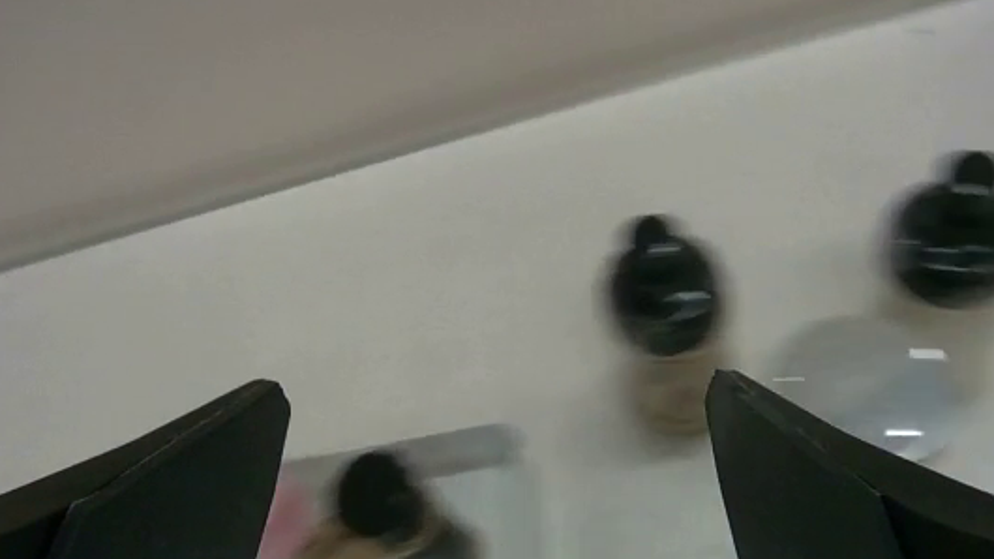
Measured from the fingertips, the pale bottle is 15.4 centimeters away.
